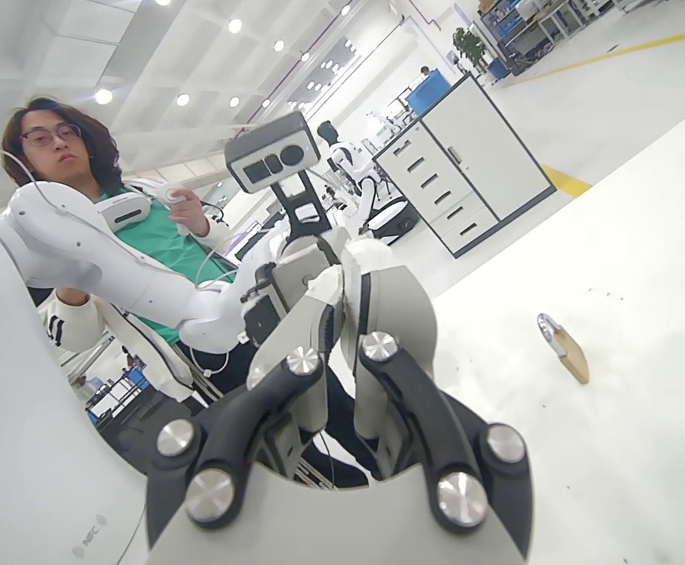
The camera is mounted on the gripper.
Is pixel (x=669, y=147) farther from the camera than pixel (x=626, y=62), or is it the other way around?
Pixel (x=626, y=62) is deeper.
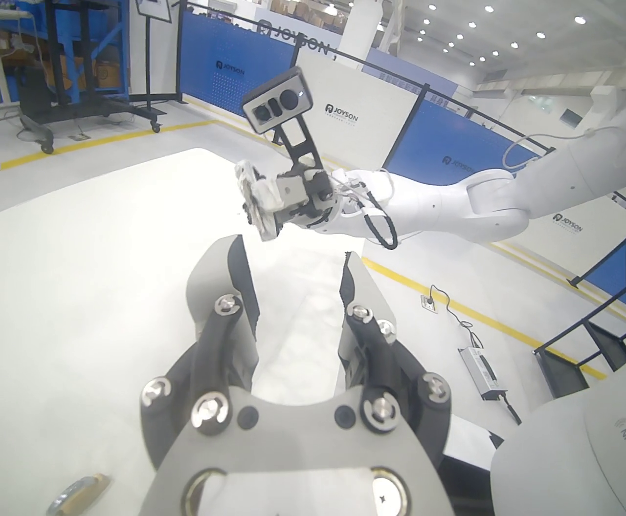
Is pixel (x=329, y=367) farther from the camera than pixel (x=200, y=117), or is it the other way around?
Pixel (x=200, y=117) is deeper.
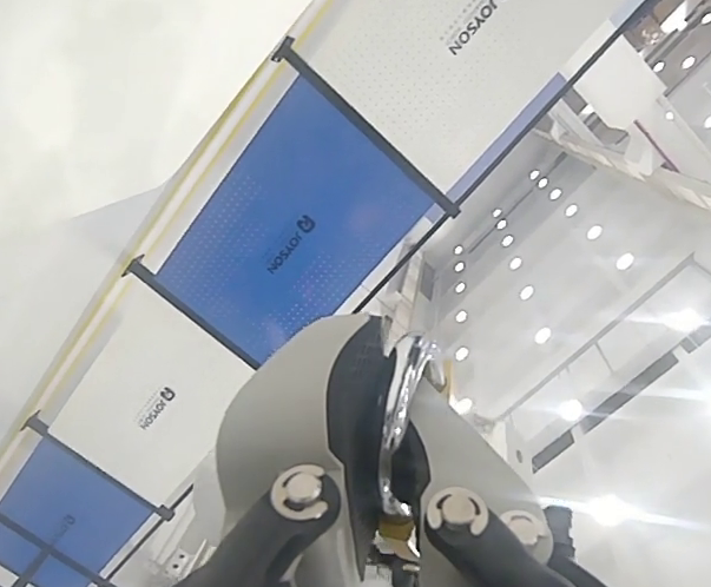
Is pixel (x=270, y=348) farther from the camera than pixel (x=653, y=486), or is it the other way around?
Pixel (x=653, y=486) is deeper.
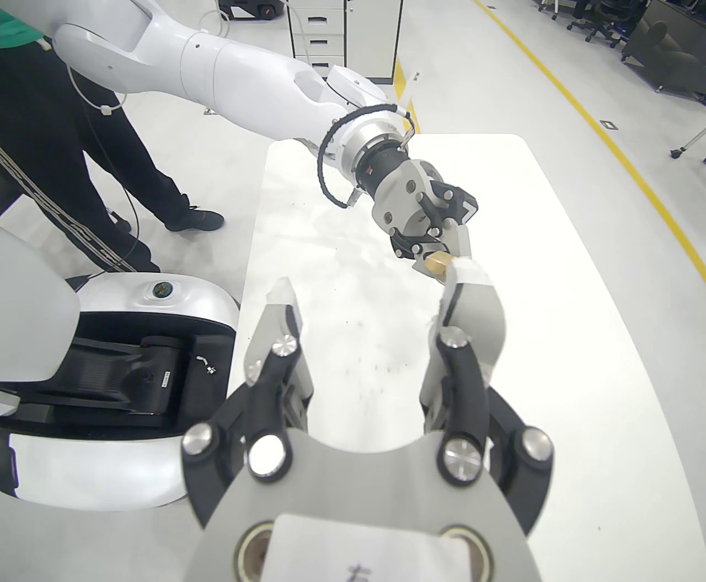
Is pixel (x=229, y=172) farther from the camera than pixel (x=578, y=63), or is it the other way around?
Pixel (x=578, y=63) is deeper.
